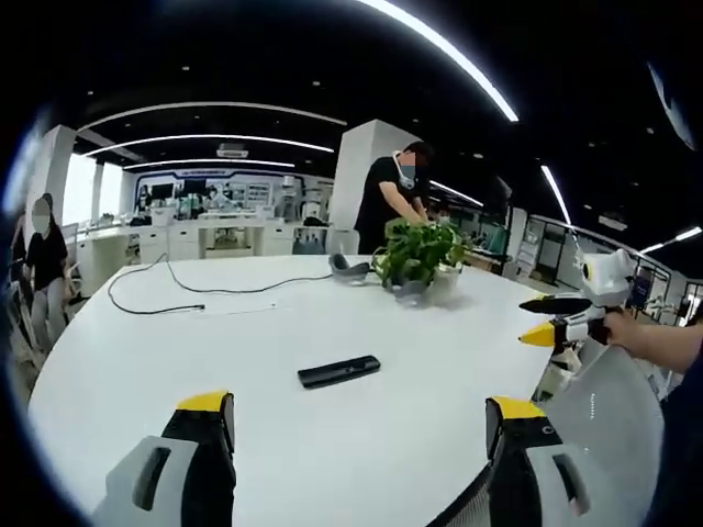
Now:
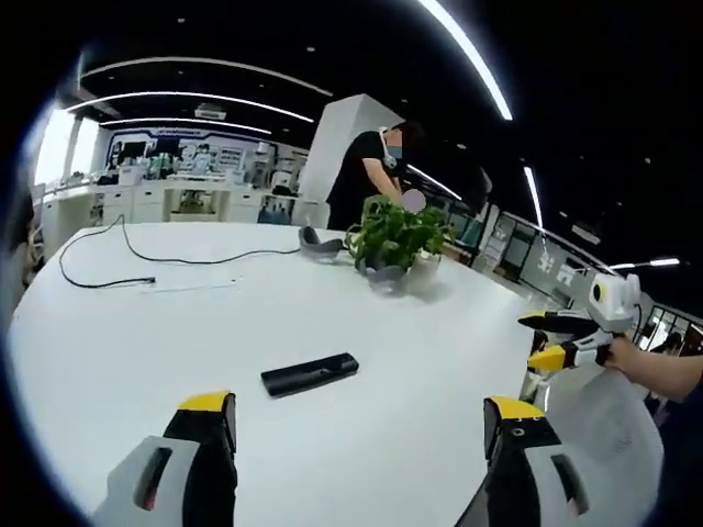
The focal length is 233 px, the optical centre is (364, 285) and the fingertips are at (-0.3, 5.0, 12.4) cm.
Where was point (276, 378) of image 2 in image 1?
[309, 375]
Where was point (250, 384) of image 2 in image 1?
[288, 381]
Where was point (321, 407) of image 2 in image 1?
[346, 397]
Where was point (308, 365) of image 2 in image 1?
[336, 364]
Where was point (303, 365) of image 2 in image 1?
[332, 365]
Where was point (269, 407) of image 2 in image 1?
[301, 399]
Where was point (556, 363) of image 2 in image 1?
[546, 339]
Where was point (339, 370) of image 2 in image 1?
[363, 368]
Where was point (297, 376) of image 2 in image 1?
[326, 373]
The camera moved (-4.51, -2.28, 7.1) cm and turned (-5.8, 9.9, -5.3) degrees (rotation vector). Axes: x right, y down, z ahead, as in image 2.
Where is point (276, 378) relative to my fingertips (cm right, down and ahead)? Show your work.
Same point in image 1: (309, 375)
Lens distortion: too large to triangulate
Depth ≈ 27.3 cm
Right of the camera ≈ -11.6 cm
Down from the camera ≈ 12.3 cm
Offset = (right, down, depth) − fingertips = (-11.6, 12.3, 27.3) − (-0.3, 5.0, 12.4) = (-11.3, 7.3, 14.9) cm
Would the fingertips close on that exact spot? no
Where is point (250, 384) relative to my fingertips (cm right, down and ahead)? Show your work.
Same point in image 1: (288, 381)
Lens distortion: too large to triangulate
Depth ≈ 25.9 cm
Right of the camera ≈ -14.9 cm
Down from the camera ≈ 13.1 cm
Offset = (right, down, depth) − fingertips = (-14.9, 13.1, 25.9) − (-0.3, 5.0, 12.4) = (-14.6, 8.1, 13.5) cm
Would the fingertips close on that exact spot? no
